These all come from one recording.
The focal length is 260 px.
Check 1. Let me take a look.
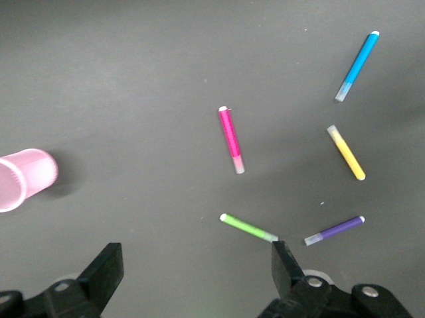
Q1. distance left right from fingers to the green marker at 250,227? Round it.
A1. Maybe 8 centimeters to the right.

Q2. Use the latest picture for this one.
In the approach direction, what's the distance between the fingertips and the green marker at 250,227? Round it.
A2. 36 centimeters forward.

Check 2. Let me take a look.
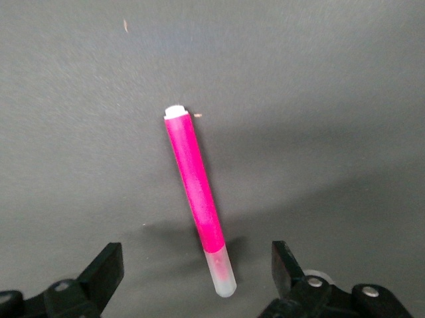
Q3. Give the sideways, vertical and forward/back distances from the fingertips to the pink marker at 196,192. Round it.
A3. Move 0 centimeters to the left, 4 centimeters up and 1 centimeter forward.

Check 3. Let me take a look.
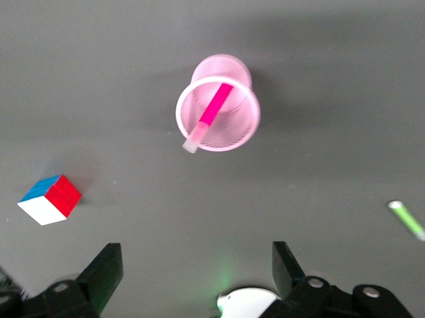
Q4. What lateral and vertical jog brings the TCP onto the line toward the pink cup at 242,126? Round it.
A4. Translate 4 centimeters to the right and 9 centimeters up.

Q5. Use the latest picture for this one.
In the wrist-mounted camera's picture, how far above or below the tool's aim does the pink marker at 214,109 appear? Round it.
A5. Jog 11 centimeters up.

